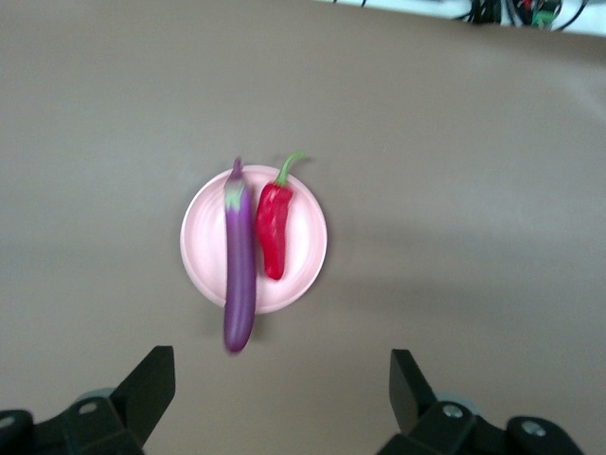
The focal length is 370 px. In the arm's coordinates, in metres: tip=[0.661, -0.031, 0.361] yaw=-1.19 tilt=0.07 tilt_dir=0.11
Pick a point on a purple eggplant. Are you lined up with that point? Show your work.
Purple eggplant: pixel (240, 299)
Where the gripper would land: (295, 269)
Error right in the picture: about -0.069 m
Error up in the picture: about -0.030 m
Picture right, in the arm's axes = (cos(yaw), sin(yaw)) = (cos(-1.19), sin(-1.19)) = (0.372, -0.928)
Picture up, in the arm's axes = (-sin(yaw), cos(yaw)) = (0.928, 0.372)
Move = error right * picture right + error up * picture up = -0.069 * (0.372, -0.928) + (-0.030) * (0.928, 0.372) = (-0.054, 0.053) m
New position = tip + move = (0.661, -0.031) + (-0.054, 0.053) = (0.607, 0.022) m
Length of the move = sqrt((-0.054)^2 + 0.053^2) = 0.076 m
Lined up (within 0.02 m)? 0.076 >= 0.02, so no
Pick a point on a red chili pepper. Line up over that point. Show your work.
Red chili pepper: pixel (276, 194)
Where the gripper would land: (295, 269)
Error right in the picture: about -0.021 m
Error up in the picture: about 0.103 m
Picture right, in the arm's axes = (cos(yaw), sin(yaw)) = (cos(-1.19), sin(-1.19)) = (0.372, -0.928)
Picture up, in the arm's axes = (-sin(yaw), cos(yaw)) = (0.928, 0.372)
Move = error right * picture right + error up * picture up = -0.021 * (0.372, -0.928) + 0.103 * (0.928, 0.372) = (0.088, 0.058) m
New position = tip + move = (0.661, -0.031) + (0.088, 0.058) = (0.749, 0.027) m
Length of the move = sqrt(0.088^2 + 0.058^2) = 0.105 m
Lined up before the move (within 0.02 m)? 0.105 >= 0.02, so no
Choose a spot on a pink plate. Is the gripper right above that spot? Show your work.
Pink plate: pixel (203, 229)
Where the gripper would land: (295, 269)
Error right in the picture: about -0.128 m
Error up in the picture: about 0.059 m
Picture right, in the arm's axes = (cos(yaw), sin(yaw)) = (cos(-1.19), sin(-1.19)) = (0.372, -0.928)
Picture up, in the arm's axes = (-sin(yaw), cos(yaw)) = (0.928, 0.372)
Move = error right * picture right + error up * picture up = -0.128 * (0.372, -0.928) + 0.059 * (0.928, 0.372) = (0.007, 0.141) m
New position = tip + move = (0.661, -0.031) + (0.007, 0.141) = (0.668, 0.110) m
Length of the move = sqrt(0.007^2 + 0.141^2) = 0.141 m
Lined up (within 0.02 m)? 0.141 >= 0.02, so no
